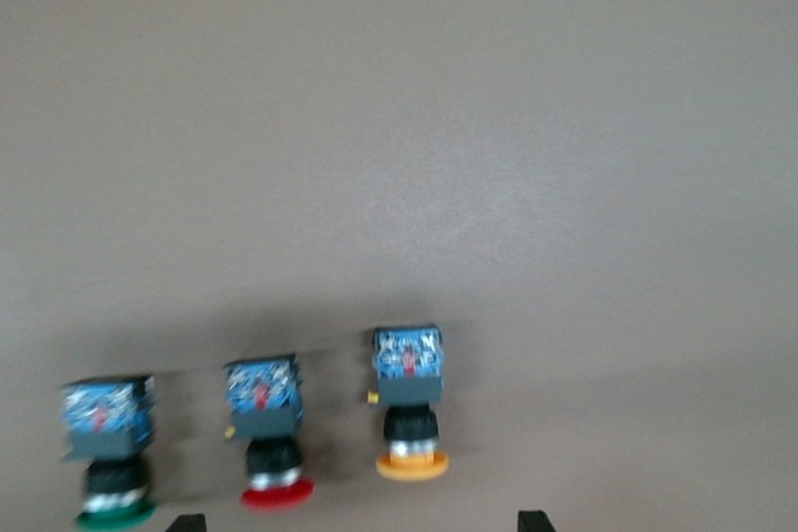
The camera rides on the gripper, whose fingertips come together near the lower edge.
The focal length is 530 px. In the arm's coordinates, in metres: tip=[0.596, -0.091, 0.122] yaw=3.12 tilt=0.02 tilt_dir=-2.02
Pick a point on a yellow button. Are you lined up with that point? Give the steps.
Yellow button: pixel (411, 396)
Spot straight below the gripper: (374, 409)
Error right in the picture ~ 0.021 m
Error up in the picture ~ 0.013 m
Picture right, in the arm's axes = (cos(yaw), sin(yaw)) = (cos(3.12), sin(3.12)) = (-1.000, 0.022)
Picture up, in the arm's axes = (-sin(yaw), cos(yaw)) = (-0.022, -1.000)
Move = error right * picture right + error up * picture up = 0.021 * (-1.000, 0.022) + 0.013 * (-0.022, -1.000) = (-0.021, -0.013) m
Goal = tip + move = (0.596, -0.091) + (-0.021, -0.013) = (0.575, -0.104) m
Length of the move = sqrt((-0.021)**2 + (-0.013)**2) = 0.025 m
Lined up (within 0.02 m)? 0.025 >= 0.02, so no
